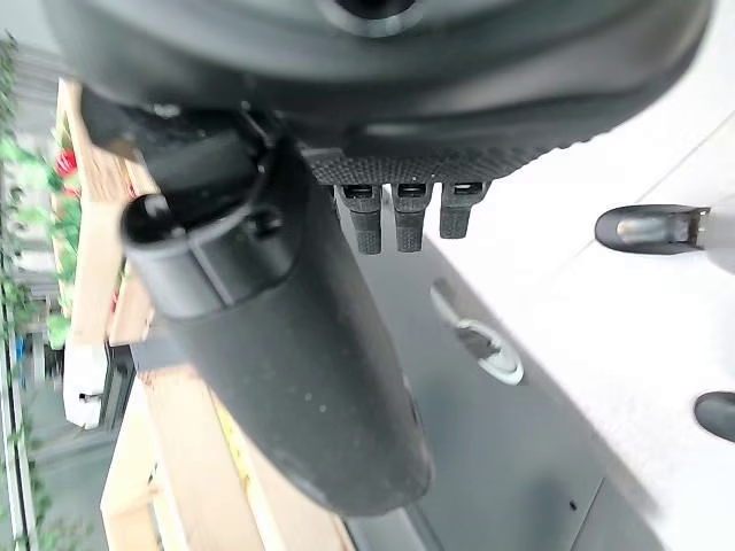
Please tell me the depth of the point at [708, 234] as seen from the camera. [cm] 45.8
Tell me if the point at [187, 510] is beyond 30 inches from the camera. no
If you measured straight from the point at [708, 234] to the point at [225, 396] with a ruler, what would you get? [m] 0.638
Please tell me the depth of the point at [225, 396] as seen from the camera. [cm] 7.4
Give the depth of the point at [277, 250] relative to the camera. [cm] 6.2
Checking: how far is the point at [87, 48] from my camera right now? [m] 0.044
